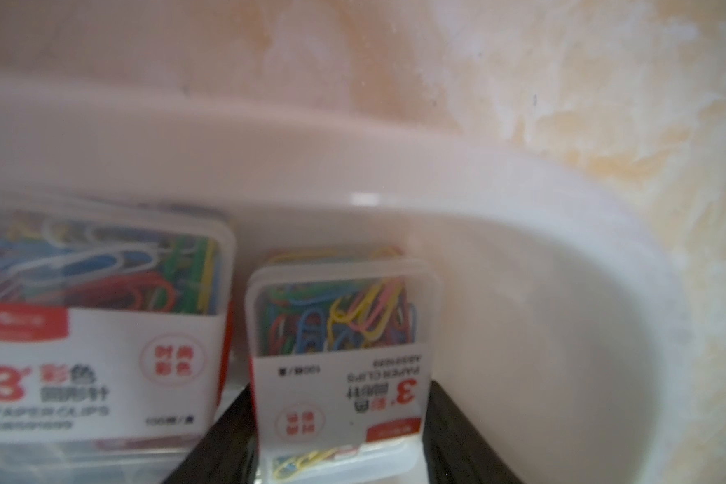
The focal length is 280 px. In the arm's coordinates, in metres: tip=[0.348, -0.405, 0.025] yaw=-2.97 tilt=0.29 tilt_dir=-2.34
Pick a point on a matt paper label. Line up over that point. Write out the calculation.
Matt paper label: at (67, 374)
Spot straight below the gripper: (339, 396)
Error right in the image: about -0.066 m
Error up in the image: about 0.032 m
Image right, in the arm's axes = (cos(yaw), sin(yaw)) = (cos(-2.97), sin(-2.97)) = (-0.985, -0.171)
Image up, in the arm's axes = (-sin(yaw), cos(yaw)) = (0.171, -0.985)
Move = error right * image right + error up * image up = -0.066 * (-0.985, -0.171) + 0.032 * (0.171, -0.985) = (0.070, -0.020) m
New position = tip + move = (0.348, -0.405) + (0.070, -0.020) = (0.418, -0.425) m
Length of the move = sqrt(0.070^2 + (-0.020)^2) = 0.073 m
Lined up to begin with (within 0.02 m)? 0.073 >= 0.02, so no
